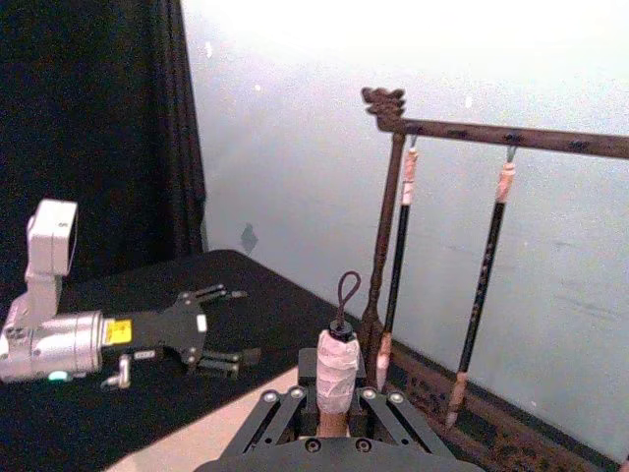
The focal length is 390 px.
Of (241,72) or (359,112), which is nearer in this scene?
(359,112)

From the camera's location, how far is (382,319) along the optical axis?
0.63 metres

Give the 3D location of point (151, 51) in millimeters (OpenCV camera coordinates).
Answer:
(-362, -417, 867)

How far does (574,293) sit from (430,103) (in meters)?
0.28

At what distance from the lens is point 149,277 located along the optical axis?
0.80m

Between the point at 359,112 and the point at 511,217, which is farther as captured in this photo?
the point at 359,112

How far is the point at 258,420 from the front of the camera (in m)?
0.12

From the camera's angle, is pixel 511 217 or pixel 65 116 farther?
pixel 65 116

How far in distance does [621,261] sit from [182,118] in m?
0.88

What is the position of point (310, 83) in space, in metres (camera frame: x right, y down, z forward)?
(-0.004, -0.255, 0.641)

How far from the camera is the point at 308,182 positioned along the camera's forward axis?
0.70 meters

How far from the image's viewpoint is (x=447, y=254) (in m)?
0.52

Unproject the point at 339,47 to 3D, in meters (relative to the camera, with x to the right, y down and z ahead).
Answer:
(0.041, -0.284, 0.580)

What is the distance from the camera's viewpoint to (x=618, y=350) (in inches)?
15.61

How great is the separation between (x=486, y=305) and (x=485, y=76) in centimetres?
27.8

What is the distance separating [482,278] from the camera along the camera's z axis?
30.7 cm

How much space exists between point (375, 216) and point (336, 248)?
4.36 inches

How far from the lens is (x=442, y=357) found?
0.56m

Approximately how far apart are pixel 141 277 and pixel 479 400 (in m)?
0.68

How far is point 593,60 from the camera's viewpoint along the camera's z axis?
0.36m

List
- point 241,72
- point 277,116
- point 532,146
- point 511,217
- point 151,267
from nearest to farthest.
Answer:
point 532,146 < point 511,217 < point 277,116 < point 241,72 < point 151,267

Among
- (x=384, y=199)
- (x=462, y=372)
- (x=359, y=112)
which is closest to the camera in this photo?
(x=462, y=372)

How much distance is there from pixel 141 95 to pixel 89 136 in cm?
14.5
